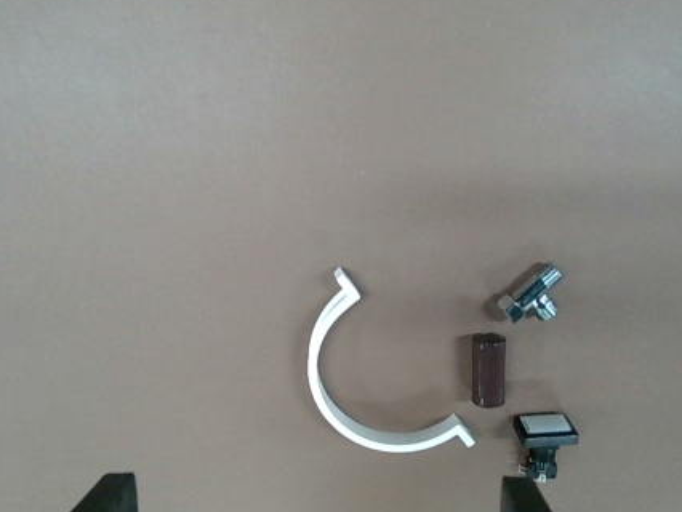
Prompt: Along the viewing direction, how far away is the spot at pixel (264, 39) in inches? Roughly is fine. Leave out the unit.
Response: 20

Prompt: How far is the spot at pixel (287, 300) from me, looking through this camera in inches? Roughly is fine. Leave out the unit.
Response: 21

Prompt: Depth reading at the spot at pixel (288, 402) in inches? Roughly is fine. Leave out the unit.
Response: 22

